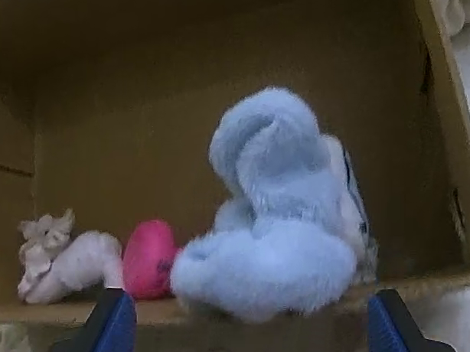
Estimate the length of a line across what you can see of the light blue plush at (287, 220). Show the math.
Physical size ≈ 7.2 cm
Opposite edges: (256, 321), (318, 125)
Size in the image = √((318 - 256)² + (321 - 125)²) = 206 px
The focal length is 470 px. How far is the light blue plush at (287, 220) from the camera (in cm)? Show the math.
Depth = focal length · physical size / size in the image = 470 · 7.2 / 206 = 16.4 cm
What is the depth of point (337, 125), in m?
0.261
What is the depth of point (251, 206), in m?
0.173
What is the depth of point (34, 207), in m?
0.320
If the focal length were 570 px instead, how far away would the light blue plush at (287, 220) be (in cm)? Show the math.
Depth = focal length · physical size / size in the image = 570 · 7.2 / 206 = 19.9 cm
